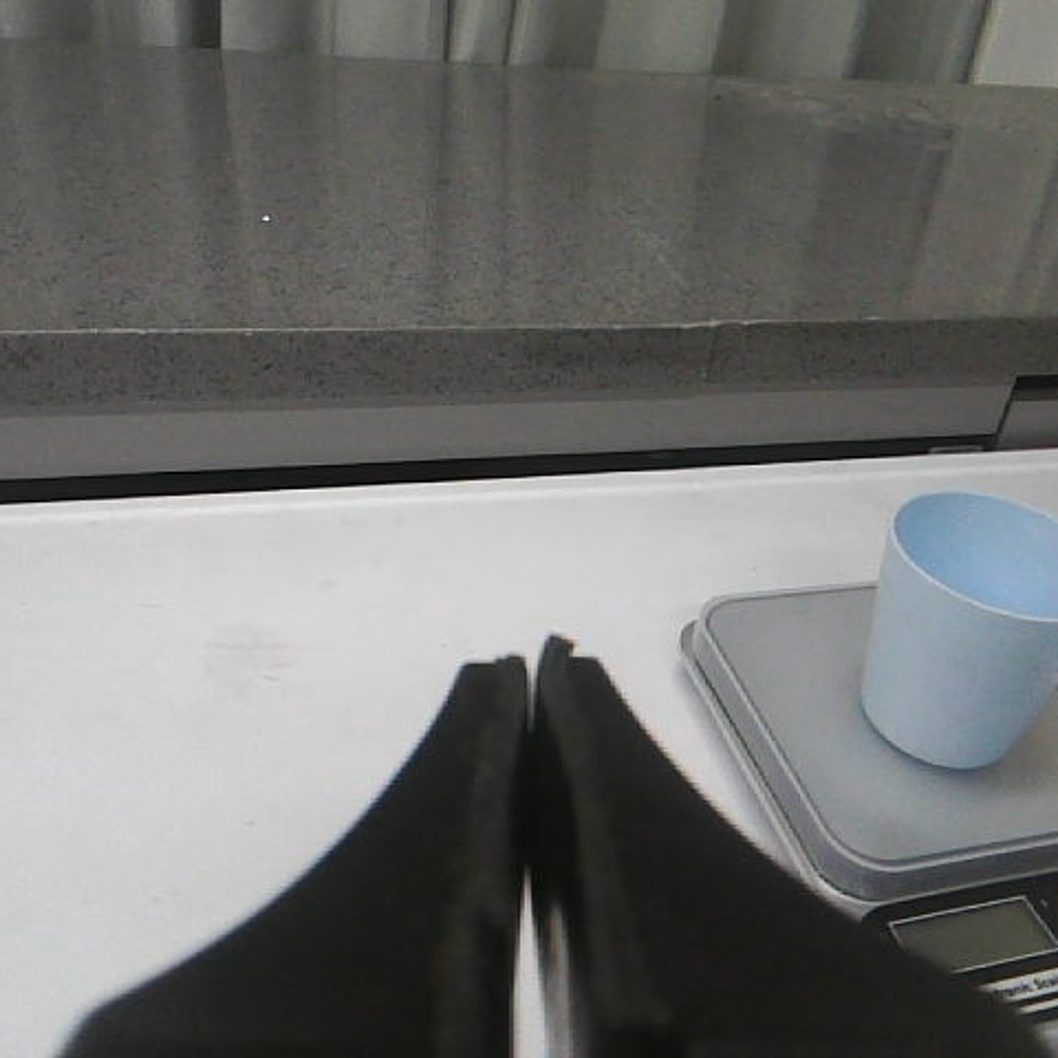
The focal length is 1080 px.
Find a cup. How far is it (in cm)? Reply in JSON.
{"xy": [955, 699], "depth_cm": 38.2}
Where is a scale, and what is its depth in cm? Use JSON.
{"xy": [1028, 871], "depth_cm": 38.5}
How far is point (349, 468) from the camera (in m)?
0.599
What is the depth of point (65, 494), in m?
0.567
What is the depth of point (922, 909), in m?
0.369
